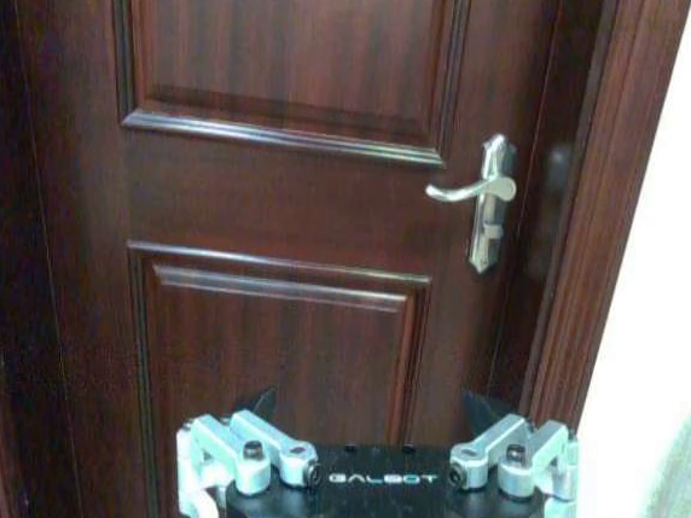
<question>How far does point [178, 356] sit from point [115, 271]?
[A] 13 centimeters
[B] 7 centimeters</question>
<answer>[A] 13 centimeters</answer>
<question>Camera distance of point [672, 466]?
[A] 11 centimeters
[B] 24 centimeters
[C] 51 centimeters</question>
<answer>[C] 51 centimeters</answer>
<question>How far away does point [555, 351] sit from the point where this was shot?
[A] 24 centimeters
[B] 46 centimeters
[C] 13 centimeters</question>
<answer>[B] 46 centimeters</answer>
<question>Compute the depth of point [315, 256] in camera coordinates.
[A] 30 centimeters
[B] 55 centimeters</question>
<answer>[B] 55 centimeters</answer>
<question>How far is point [115, 271] from where the picture was taken?
[A] 56 centimeters
[B] 38 centimeters</question>
<answer>[A] 56 centimeters</answer>
<question>Find the real distance, not the image one, between point [555, 351] and point [276, 274].
[A] 17 centimeters
[B] 36 centimeters</question>
<answer>[B] 36 centimeters</answer>
<question>What's the depth of point [276, 274] in this frame?
[A] 35 centimeters
[B] 89 centimeters
[C] 56 centimeters
[D] 22 centimeters</question>
<answer>[C] 56 centimeters</answer>
